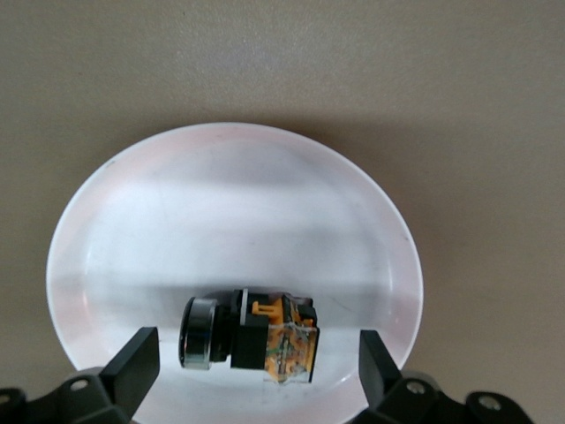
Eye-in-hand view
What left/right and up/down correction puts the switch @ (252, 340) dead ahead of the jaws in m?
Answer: left: 0.005 m, down: 0.001 m
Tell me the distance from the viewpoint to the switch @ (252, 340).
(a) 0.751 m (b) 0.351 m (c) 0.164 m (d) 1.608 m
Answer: (c)
